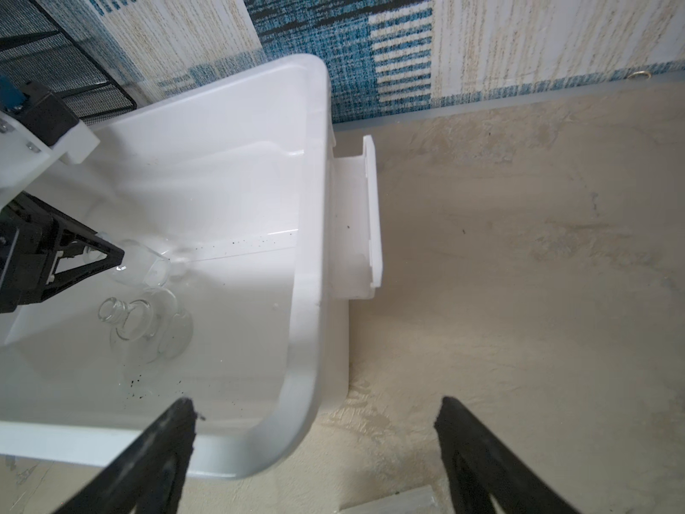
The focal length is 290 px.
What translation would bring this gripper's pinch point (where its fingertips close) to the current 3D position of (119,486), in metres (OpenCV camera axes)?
(-0.038, -0.003, -0.036)

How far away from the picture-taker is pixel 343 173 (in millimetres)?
189

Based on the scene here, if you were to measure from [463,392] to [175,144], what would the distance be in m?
0.32

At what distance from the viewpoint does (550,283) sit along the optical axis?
0.27 meters

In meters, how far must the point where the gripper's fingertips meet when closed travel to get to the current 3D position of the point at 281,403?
0.02

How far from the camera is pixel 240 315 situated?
323mm

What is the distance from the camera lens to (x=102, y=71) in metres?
0.38

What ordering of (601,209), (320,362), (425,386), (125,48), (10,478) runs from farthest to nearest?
(125,48) > (10,478) > (601,209) > (425,386) > (320,362)

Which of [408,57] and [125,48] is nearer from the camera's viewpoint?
[408,57]

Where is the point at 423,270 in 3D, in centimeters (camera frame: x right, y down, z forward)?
(7.9, 1.2, 29.8)

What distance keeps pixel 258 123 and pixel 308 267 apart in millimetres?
163

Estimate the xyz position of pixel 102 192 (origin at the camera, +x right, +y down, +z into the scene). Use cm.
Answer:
(-26.9, -6.7, 30.0)

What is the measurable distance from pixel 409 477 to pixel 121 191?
380 mm

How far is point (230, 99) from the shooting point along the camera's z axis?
0.22 metres

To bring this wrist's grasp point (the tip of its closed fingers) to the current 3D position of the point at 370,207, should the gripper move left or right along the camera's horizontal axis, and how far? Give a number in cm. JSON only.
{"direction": "right", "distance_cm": 2.5}

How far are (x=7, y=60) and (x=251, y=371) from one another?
0.62 m

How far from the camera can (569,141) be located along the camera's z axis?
1.052ft

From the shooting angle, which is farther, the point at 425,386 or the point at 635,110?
the point at 635,110

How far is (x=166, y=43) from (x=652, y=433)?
61.9cm

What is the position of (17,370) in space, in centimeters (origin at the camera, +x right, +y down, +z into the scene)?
(-29.3, 9.6, 23.5)

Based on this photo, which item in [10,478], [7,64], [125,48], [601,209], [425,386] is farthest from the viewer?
[7,64]

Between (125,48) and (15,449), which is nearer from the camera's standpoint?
(15,449)

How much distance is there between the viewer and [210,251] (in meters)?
0.37

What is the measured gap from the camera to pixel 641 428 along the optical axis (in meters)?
0.22

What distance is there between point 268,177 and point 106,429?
223 millimetres

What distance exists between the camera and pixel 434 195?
33.1cm

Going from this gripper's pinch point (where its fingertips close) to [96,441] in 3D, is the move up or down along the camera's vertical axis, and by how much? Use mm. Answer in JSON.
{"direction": "down", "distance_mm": 24}
